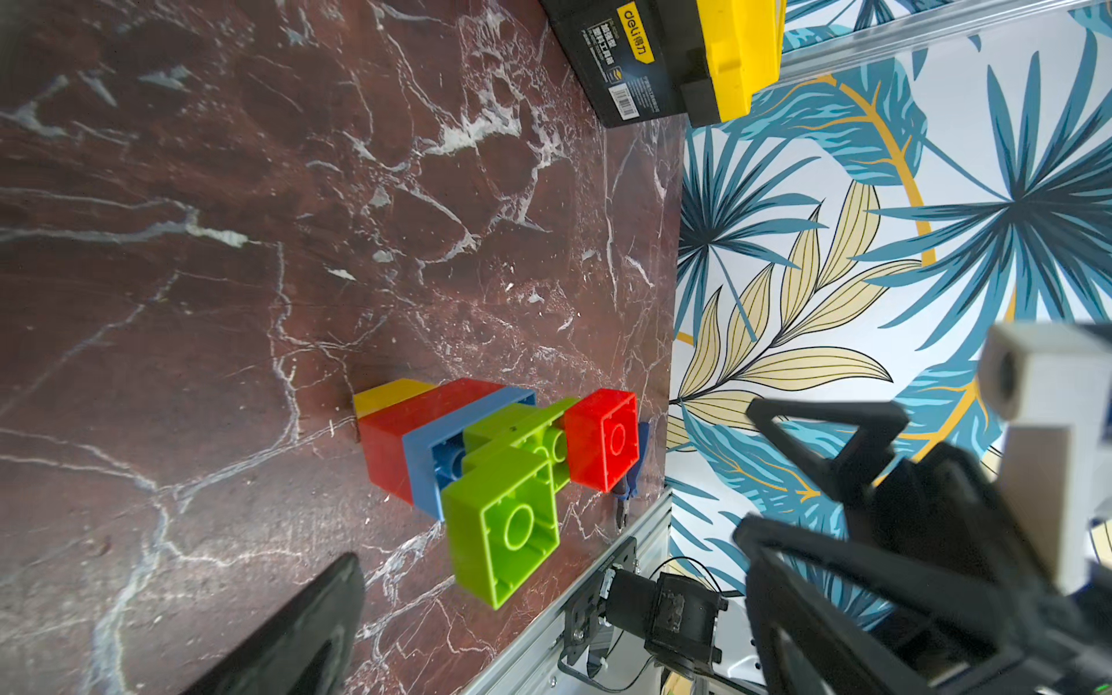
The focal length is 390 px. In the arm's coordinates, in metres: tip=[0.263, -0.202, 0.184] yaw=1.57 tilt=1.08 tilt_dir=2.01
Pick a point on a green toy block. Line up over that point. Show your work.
Green toy block: at (481, 457)
Where the gripper would land: (462, 531)
Offset right in the picture ≈ 0.025 m
Offset up in the picture ≈ 0.010 m
Picture right, in the arm's axes = (cos(yaw), sin(yaw)) = (cos(1.57), sin(1.57)) = (0.001, 1.000)
Picture up, in the arm's axes = (-sin(yaw), cos(yaw)) = (-1.000, 0.001)
Move = offset right * picture right + offset up * picture up = 0.025 * (0.001, 1.000) + 0.010 * (-1.000, 0.001) = (-0.010, 0.025) m
Goal = tip + move = (0.263, -0.202) + (-0.010, 0.025) = (0.253, -0.177) m
Distance to move = sqrt((-0.010)^2 + 0.025^2) = 0.027 m
Lined up already (within 0.02 m)? 0.027 >= 0.02, so no
